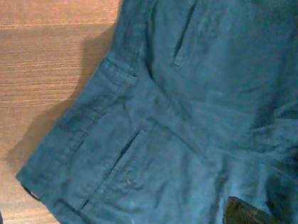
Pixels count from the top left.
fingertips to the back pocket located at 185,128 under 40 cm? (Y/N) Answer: Y
